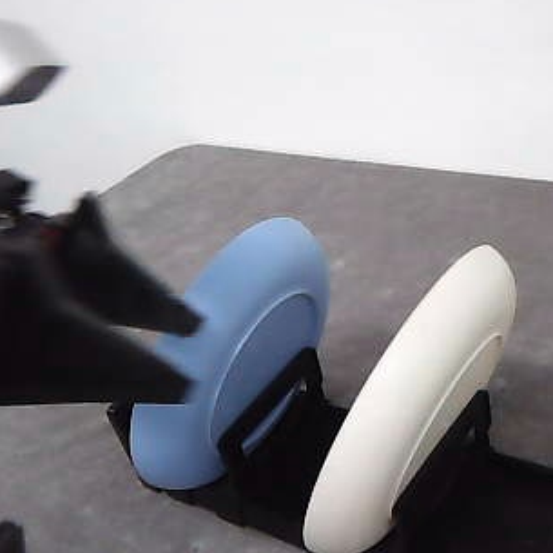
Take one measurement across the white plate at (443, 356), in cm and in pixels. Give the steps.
Real size ≈ 18.4 cm
Edges: (311, 550), (507, 264)
Apparent size = √((507 − 311)² + (550 − 264)²) = 347 px
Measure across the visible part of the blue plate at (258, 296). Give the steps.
Real size ≈ 18.5 cm
Edges: (138, 471), (313, 235)
Apparent size = √((313 − 138)² + (471 − 235)²) = 294 px
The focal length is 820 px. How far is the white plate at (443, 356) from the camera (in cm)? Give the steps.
Distance = focal length × real size / apparent size = 820 × 18.4 / 347 = 43.5 cm
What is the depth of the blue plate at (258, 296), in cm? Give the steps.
Distance = focal length × real size / apparent size = 820 × 18.5 / 294 = 51.6 cm
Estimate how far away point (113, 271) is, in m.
0.386
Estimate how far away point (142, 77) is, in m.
1.123
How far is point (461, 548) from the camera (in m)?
0.501
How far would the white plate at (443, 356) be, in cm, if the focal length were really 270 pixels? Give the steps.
Distance = focal length × real size / apparent size = 270 × 18.4 / 347 = 14.3 cm
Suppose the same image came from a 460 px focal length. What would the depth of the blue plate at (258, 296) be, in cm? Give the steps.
Distance = focal length × real size / apparent size = 460 × 18.5 / 294 = 28.9 cm
